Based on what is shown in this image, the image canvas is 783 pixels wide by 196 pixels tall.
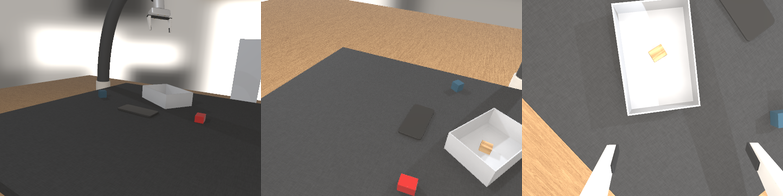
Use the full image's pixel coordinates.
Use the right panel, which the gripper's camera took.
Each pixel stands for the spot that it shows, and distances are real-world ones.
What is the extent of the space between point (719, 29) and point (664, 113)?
21.4cm

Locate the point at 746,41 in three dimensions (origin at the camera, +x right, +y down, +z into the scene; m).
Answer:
(0.202, -0.121, 0.457)

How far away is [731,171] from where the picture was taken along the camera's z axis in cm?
48.9

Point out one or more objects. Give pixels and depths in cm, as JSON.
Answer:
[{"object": "block", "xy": [657, 53], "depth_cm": 43.7}, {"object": "phone", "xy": [749, 17], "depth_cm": 44.3}, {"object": "cube", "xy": [781, 118], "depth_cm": 44.4}, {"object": "bin", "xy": [666, 73], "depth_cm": 46.1}]

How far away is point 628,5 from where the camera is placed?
40.0cm

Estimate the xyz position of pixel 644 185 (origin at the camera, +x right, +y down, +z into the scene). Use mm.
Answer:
(-17, 195, 492)

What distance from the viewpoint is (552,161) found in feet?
4.423

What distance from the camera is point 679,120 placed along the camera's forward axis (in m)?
0.475

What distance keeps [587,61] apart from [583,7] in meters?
0.106

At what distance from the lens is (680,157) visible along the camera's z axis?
0.485 m

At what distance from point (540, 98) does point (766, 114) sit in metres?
0.485

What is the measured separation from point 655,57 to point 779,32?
27.4 centimetres

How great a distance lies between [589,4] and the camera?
44.8 cm

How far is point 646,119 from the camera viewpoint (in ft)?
1.558

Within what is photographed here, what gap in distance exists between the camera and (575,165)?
135.2cm
